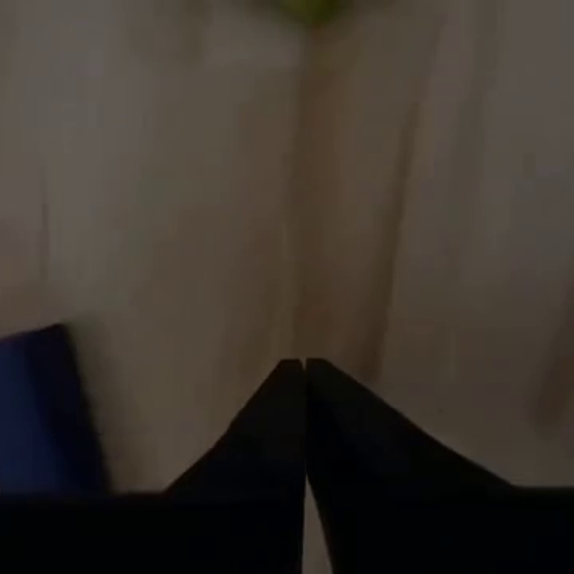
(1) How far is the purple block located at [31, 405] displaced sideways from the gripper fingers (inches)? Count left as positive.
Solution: 2.5
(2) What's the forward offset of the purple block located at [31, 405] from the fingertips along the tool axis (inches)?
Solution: 0.3
